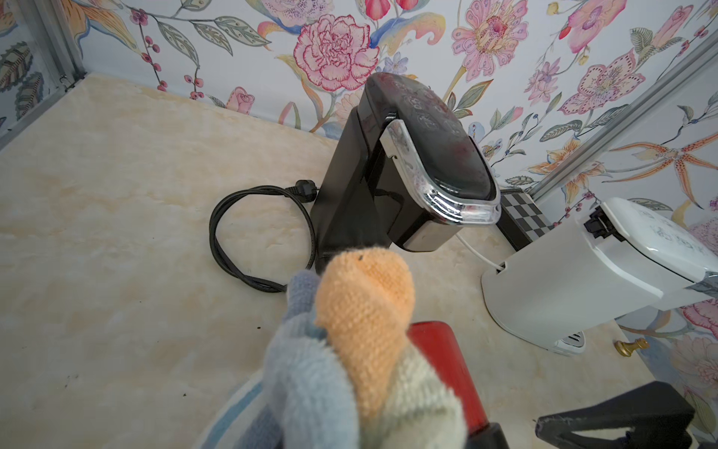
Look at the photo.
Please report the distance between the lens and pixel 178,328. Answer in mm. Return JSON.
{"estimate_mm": 269}

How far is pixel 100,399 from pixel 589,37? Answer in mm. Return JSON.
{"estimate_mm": 918}

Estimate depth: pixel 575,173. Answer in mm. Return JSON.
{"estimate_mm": 769}

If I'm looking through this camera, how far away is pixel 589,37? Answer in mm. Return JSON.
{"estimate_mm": 519}

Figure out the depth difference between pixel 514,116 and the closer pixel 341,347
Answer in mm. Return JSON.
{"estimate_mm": 580}

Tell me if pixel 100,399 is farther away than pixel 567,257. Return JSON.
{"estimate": false}

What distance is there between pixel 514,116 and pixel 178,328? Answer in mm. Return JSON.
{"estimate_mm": 783}

